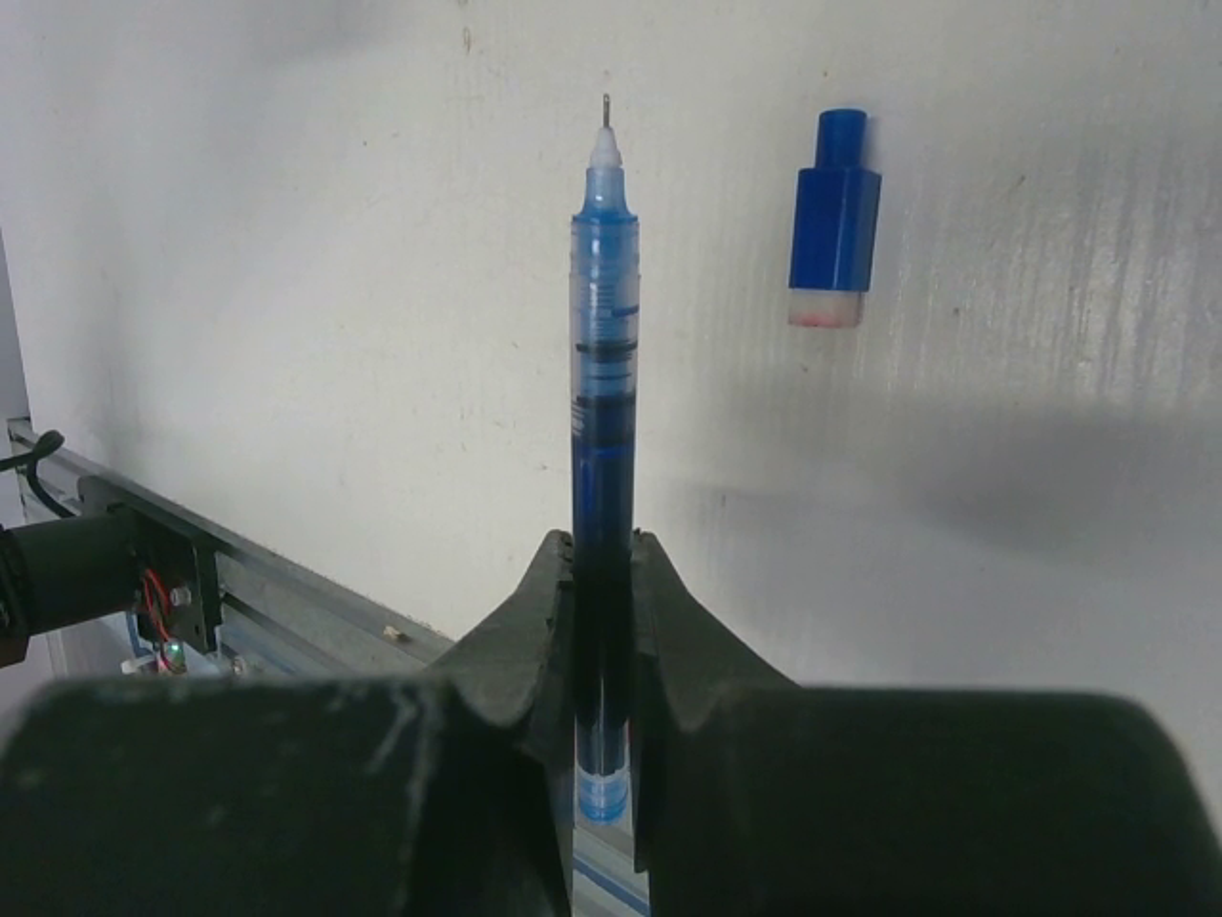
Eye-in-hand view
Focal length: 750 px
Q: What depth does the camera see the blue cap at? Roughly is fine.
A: 14 centimeters
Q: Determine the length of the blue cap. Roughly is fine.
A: 3 centimeters
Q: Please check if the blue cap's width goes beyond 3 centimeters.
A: No
